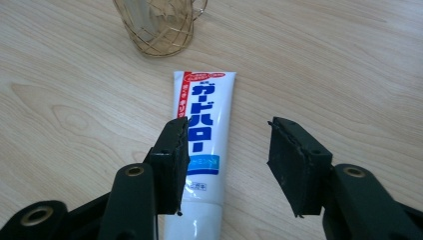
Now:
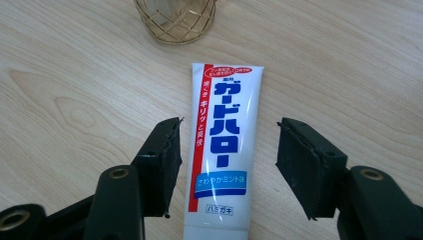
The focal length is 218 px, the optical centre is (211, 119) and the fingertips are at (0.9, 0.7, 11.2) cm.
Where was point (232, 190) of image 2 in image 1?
[206, 170]
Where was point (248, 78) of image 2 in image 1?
[222, 81]
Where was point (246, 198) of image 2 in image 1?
[219, 177]
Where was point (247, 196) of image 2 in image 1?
[220, 176]
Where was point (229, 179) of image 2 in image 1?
[203, 161]
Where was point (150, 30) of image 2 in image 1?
[137, 46]
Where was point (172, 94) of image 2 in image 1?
[156, 99]
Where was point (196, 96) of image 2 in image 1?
[176, 97]
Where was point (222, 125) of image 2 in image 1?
[198, 118]
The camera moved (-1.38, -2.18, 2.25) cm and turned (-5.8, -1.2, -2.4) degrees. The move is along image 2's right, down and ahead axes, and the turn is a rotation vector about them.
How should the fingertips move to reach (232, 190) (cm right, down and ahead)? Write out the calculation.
Match in image 1: (206, 170)
Lens distortion: small
Without the rotation = (206, 170) rotated by (5.8, 1.2, 2.4) degrees = (209, 147)
Shift in y = 147 - 190 = -43 px
Pixels from centre = 147 - 119 = 28 px
Depth = (focal length × move down - pixels from centre × move ahead) / shift = (218 × (-2.18) - 28 × 2.25) / (-43) = (-475.24 - 63) / (-43) = -538.24 / (-43) = 12.5 cm
Right of the camera = (x - centre x) × depth / focal length = (232 - 211) × 12.5 / 218 = 1.2 cm
Down from the camera = (y - centre y) × depth / focal length = (190 - 119) × 12.5 / 218 = 4.1 cm
From the fingertips = (right, down, depth) - fingertips = (1.2, 4.1, 12.5) - (0.9, 0.7, 11.2) = (0.3, 3.4, 1.3) cm
Between the fingers? no
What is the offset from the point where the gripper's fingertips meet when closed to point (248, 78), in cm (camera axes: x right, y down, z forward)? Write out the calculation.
Match in image 1: (222, 81)
Lens distortion: small
Without the rotation = (222, 81) rotated by (5.8, 1.2, 2.4) degrees = (229, 58)
Shift in y = 58 - 78 = -20 px
Pixels from centre = 58 - 119 = -61 px
Depth = (focal length × move down - pixels from centre × move ahead) / shift = (218 × (-2.18) - (-61) × 2.25) / (-20) = (-475.24 - (-137.25)) / (-20) = -337.99 / (-20) = 16.9 cm
Right of the camera = (x - centre x) × depth / focal length = (248 - 211) × 16.9 / 218 = 2.9 cm
Down from the camera = (y - centre y) × depth / focal length = (78 - 119) × 16.9 / 218 = -3.2 cm
From the fingertips = (right, down, depth) - fingertips = (2.9, -3.2, 16.9) - (0.9, 0.7, 11.2) = (2.0, -3.9, 5.7) cm
Between the fingers? no
